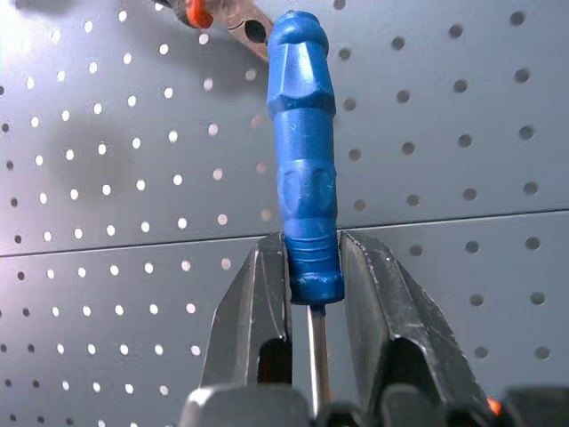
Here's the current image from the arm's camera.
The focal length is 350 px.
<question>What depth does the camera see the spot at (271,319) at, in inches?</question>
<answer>2.7 inches</answer>
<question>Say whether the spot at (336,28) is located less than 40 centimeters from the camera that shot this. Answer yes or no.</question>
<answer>yes</answer>
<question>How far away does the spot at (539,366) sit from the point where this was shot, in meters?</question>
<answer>0.170 meters</answer>
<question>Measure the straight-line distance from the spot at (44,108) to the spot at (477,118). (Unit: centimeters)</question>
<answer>26.2 centimeters</answer>
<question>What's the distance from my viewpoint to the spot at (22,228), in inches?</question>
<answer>9.6 inches</answer>
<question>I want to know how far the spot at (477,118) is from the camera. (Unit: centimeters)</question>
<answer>16.8 centimeters</answer>
